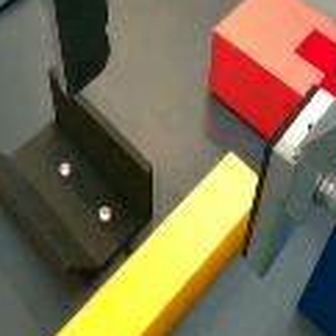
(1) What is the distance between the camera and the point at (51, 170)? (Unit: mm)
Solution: Roughly 369mm
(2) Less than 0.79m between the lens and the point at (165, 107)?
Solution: Yep
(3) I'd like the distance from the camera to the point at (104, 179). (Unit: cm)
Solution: Roughly 36.8cm
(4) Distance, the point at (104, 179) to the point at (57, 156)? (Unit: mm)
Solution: Roughly 46mm
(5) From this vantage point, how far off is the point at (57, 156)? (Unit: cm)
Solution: Roughly 37.7cm
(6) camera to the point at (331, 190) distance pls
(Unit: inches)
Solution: Roughly 4.6in
